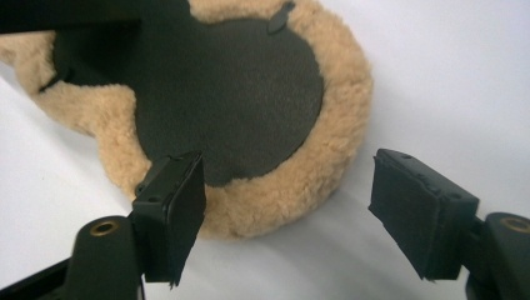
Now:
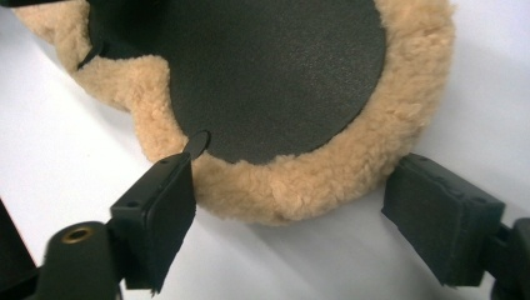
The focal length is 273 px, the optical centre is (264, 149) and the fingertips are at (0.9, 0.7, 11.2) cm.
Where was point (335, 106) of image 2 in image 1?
[282, 138]
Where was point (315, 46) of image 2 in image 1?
[267, 87]
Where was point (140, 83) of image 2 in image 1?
[106, 110]
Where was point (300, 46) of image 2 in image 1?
[254, 86]
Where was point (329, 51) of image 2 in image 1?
[278, 92]
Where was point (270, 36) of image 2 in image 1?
[229, 76]
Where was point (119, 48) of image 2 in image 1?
[85, 75]
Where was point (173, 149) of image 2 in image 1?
[136, 172]
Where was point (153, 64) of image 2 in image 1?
[120, 93]
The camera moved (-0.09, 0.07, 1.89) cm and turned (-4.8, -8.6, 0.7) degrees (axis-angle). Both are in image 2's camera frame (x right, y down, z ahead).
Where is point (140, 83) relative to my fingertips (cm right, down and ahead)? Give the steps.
Same point in image 1: (106, 110)
Lens distortion: small
Corrected for the turn = (106, 110) rotated by (4.8, 8.6, -0.7) degrees = (154, 92)
Parallax in x = 154 − 140 = 14 px
Pixels from centre = 154 − 264 = -110 px
Depth = (focal length × move right − pixels from centre × move ahead) / parallax = (273 × (-0.09) − (-110) × 1.89) / 14 = (-24.57 − (-207.9)) / 14 = 183.33 / 14 = 13.1 cm
Right of the camera = (x − centre x) × depth / focal length = (140 − 264) × 13.1 / 273 = -6.0 cm
Down from the camera = (y − centre y) × depth / focal length = (83 − 149) × 13.1 / 273 = -3.2 cm
Offset = (right, down, depth) − fingertips = (-6.0, -3.2, 13.1) − (0.9, 0.7, 11.2) = (-6.9, -3.9, 1.9) cm
Is that point where the fingertips would close? no
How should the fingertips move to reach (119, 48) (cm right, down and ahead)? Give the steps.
Same point in image 1: (85, 75)
Lens distortion: small
Corrected for the turn = (85, 75) rotated by (4.8, 8.6, -0.7) degrees = (134, 59)
Parallax in x = 134 − 119 = 15 px
Pixels from centre = 134 − 264 = -130 px
Depth = (focal length × move right − pixels from centre × move ahead) / parallax = (273 × (-0.09) − (-130) × 1.89) / 15 = (-24.57 − (-245.7)) / 15 = 221.13 / 15 = 14.7 cm
Right of the camera = (x − centre x) × depth / focal length = (119 − 264) × 14.7 / 273 = -7.8 cm
Down from the camera = (y − centre y) × depth / focal length = (48 − 149) × 14.7 / 273 = -5.4 cm
Offset = (right, down, depth) − fingertips = (-7.8, -5.4, 14.7) − (0.9, 0.7, 11.2) = (-8.7, -6.1, 3.5) cm
Is that point where the fingertips would close? no
